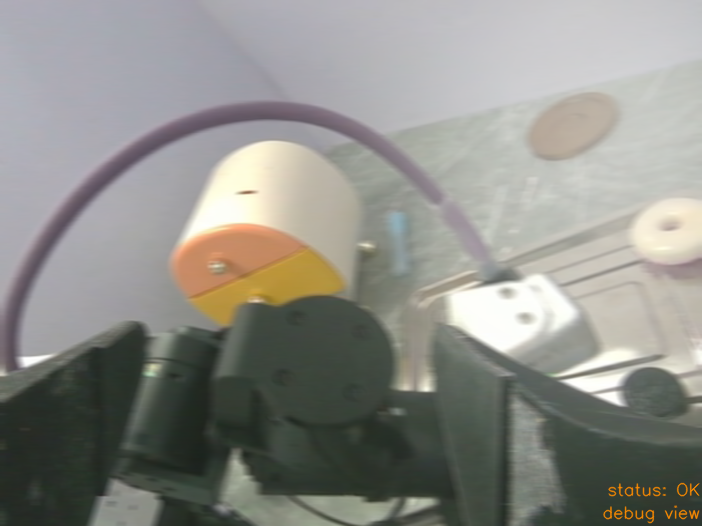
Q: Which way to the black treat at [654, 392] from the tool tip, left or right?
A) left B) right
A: B)
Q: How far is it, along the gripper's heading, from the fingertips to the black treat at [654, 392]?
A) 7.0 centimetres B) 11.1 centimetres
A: B)
